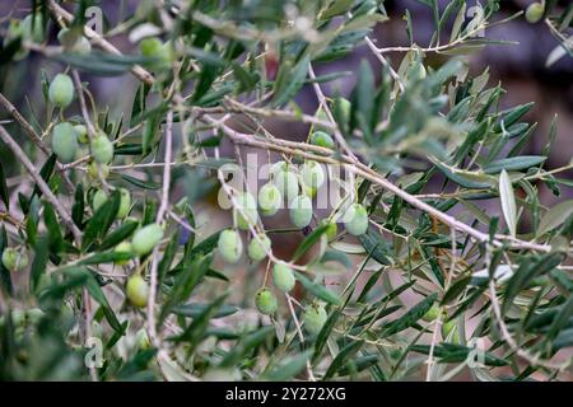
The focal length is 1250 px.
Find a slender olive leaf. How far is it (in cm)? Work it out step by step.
Location: (102, 62)
Opposite edges: (51, 56), (152, 60)
Apparent size = √((152 − 51)² + (60 − 56)²) = 101 px
True size ≈ 5.3 cm
Depth = focal length × true size / apparent size = 1250 × 5.3 / 101 = 65.6 cm
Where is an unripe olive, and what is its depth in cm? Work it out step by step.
Location: (64, 141)
Opposite edges: (63, 124), (66, 162)
Apparent size = √((66 − 63)² + (162 − 124)²) = 38 px
True size ≈ 2.2 cm
Depth = focal length × true size / apparent size = 1250 × 2.2 / 38 = 72.4 cm
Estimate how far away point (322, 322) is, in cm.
79.1
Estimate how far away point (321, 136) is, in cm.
81.0
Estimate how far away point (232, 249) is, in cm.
69.6
